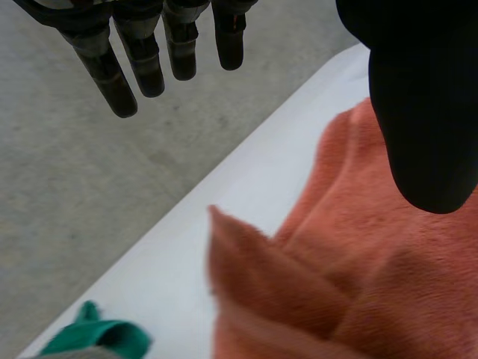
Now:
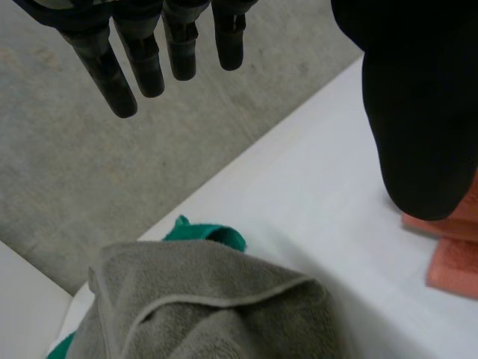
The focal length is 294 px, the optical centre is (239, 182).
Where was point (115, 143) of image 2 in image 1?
[8, 220]
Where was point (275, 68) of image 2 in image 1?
[193, 123]
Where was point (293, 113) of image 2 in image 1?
[218, 166]
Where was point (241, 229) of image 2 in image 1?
[151, 315]
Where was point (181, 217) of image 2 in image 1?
[87, 303]
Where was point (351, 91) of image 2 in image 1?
[268, 143]
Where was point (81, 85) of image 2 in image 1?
out of view
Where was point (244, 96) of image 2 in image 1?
[163, 154]
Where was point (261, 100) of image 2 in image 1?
[182, 156]
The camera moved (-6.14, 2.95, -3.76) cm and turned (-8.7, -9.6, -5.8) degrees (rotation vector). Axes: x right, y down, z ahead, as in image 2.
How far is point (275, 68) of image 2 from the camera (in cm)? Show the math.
In image 1: (193, 123)
Lens distortion: small
Corrected for the turn = (193, 123) rotated by (8.7, 9.6, 5.8) degrees = (250, 74)
Shift in x = 250 − 275 = -25 px
Pixels from centre = 250 − 239 = 11 px
Depth = (focal length × move right − pixels from centre × move ahead) ÷ shift = (294 × (-6.14) − 11 × (-3.76)) ÷ (-25) = (-1805.16 − (-41.36)) ÷ (-25) = -1763.8 ÷ (-25) = 70.6 cm
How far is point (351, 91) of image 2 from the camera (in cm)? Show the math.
In image 1: (268, 143)
Lens distortion: small
Corrected for the turn = (268, 143) rotated by (8.7, 9.6, 5.8) degrees = (327, 100)
Shift in x = 327 − 351 = -24 px
Pixels from centre = 327 − 239 = 88 px
Depth = (focal length × move right − pixels from centre × move ahead) ÷ shift = (294 × (-6.14) − 88 × (-3.76)) ÷ (-24) = (-1805.16 − (-330.88)) ÷ (-24) = -1474.28 ÷ (-24) = 61.4 cm
